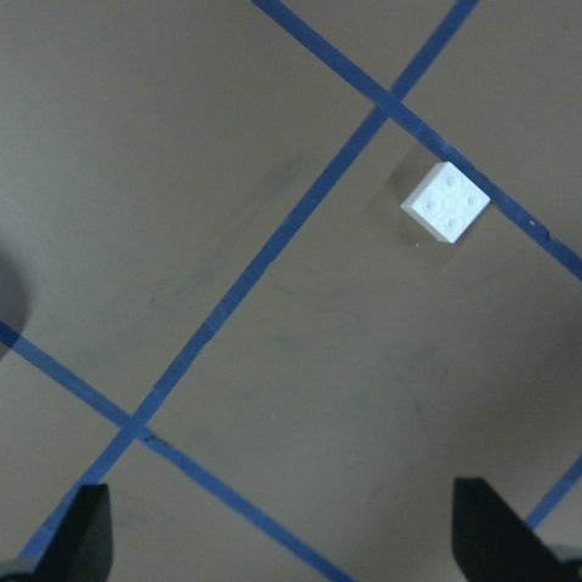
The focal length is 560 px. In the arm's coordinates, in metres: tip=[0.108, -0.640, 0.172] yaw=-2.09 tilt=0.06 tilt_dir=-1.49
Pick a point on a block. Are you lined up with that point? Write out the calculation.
Block: at (445, 203)
Spot straight below the gripper: (242, 364)
Error right in the picture ≈ 0.111 m
Error up in the picture ≈ 0.091 m
Picture right, in the arm's axes = (cos(yaw), sin(yaw)) = (cos(-2.09), sin(-2.09)) = (-0.496, -0.868)
Picture up, in the arm's axes = (-sin(yaw), cos(yaw)) = (0.868, -0.496)
Move = error right × picture right + error up × picture up = 0.111 × (-0.496, -0.868) + 0.091 × (0.868, -0.496) = (0.024, -0.141) m
Goal = tip + move = (0.108, -0.640) + (0.024, -0.141) = (0.132, -0.781) m
Distance to move = √(0.024² + (-0.141)²) = 0.143 m
Lined up (within 0.02 m)? 0.143 ≥ 0.02, so no
